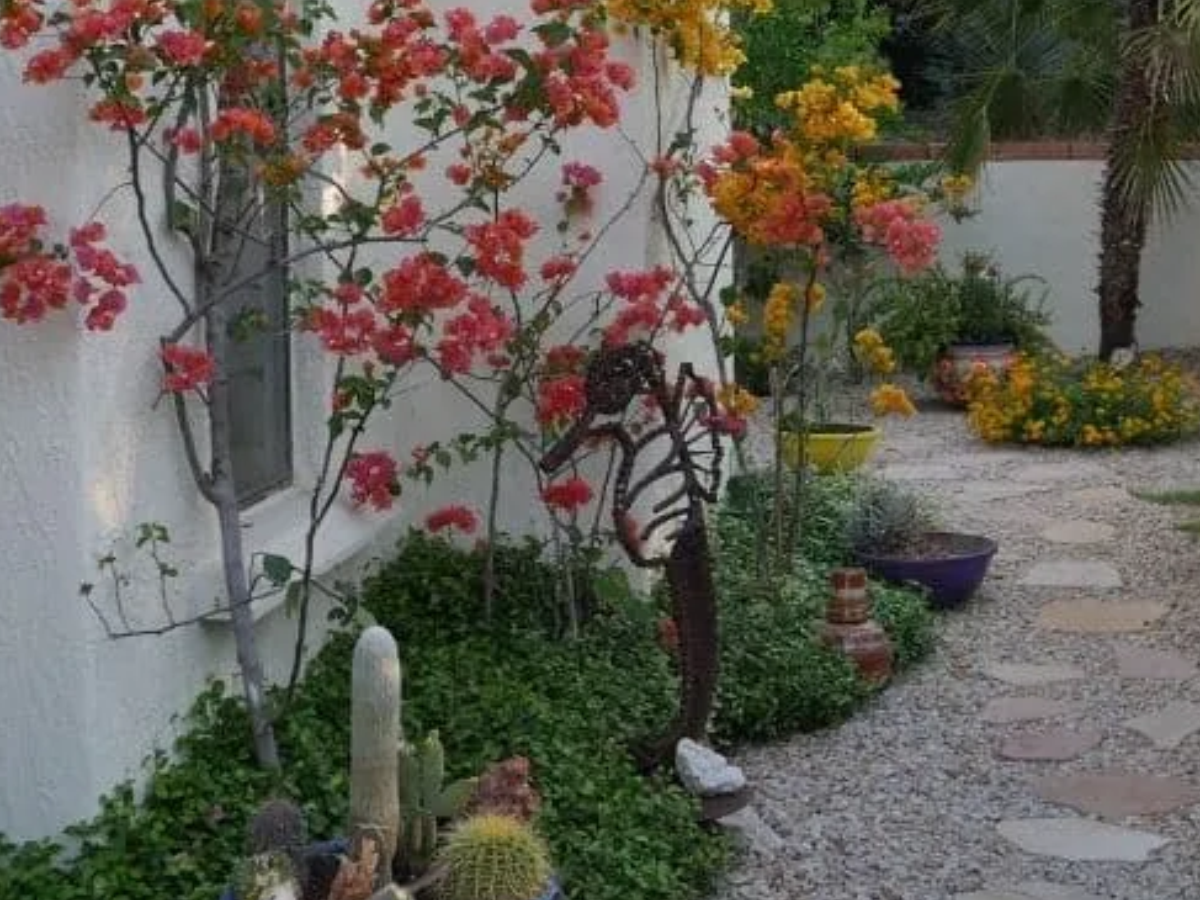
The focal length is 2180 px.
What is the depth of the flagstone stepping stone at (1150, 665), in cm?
682.0
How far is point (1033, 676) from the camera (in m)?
6.742
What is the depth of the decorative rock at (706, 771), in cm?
508.2
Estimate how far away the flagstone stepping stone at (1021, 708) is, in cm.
635.2
